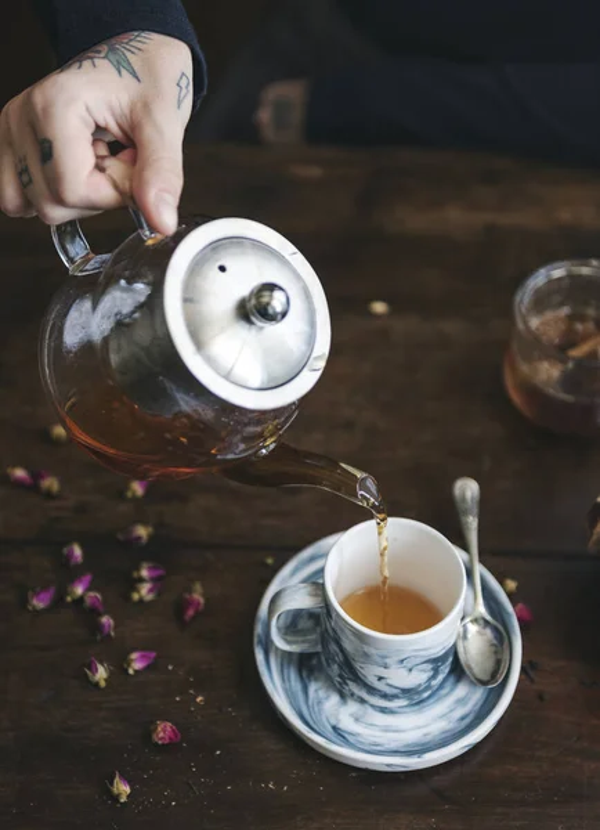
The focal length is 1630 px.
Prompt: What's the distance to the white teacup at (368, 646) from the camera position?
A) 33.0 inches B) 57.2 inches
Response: A) 33.0 inches

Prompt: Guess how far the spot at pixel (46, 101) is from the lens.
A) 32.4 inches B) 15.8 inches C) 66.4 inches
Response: A) 32.4 inches

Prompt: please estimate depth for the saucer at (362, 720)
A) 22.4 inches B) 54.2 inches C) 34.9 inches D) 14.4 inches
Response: C) 34.9 inches

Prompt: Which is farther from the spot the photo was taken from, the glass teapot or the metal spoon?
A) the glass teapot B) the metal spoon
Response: B) the metal spoon

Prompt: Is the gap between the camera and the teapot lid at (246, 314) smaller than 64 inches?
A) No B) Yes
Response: B) Yes

